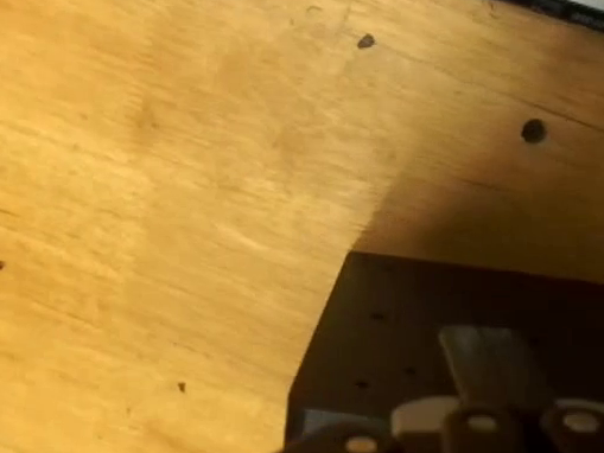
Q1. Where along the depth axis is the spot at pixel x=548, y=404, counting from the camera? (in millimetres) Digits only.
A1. 134

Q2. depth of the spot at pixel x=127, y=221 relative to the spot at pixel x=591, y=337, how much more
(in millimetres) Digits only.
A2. 86

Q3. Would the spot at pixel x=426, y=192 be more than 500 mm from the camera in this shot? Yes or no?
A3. No

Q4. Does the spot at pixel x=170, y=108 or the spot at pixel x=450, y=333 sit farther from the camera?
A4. spot at pixel x=170, y=108

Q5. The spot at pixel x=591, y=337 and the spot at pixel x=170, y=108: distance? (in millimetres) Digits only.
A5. 178

